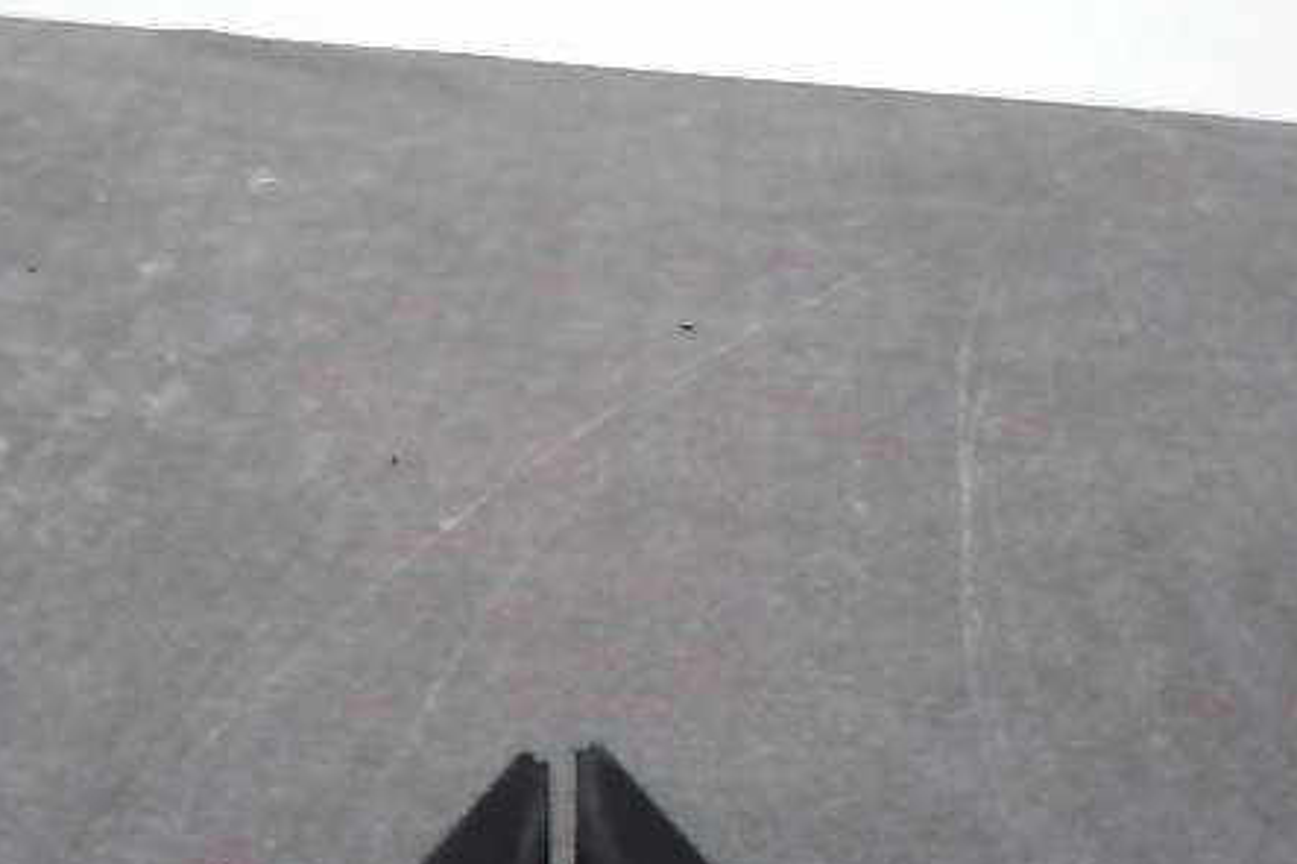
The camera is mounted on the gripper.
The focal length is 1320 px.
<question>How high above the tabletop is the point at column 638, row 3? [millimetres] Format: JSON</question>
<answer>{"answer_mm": 38}</answer>
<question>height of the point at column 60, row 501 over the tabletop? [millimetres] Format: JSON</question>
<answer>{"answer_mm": 0}</answer>
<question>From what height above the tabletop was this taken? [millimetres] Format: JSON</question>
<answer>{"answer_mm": 206}</answer>
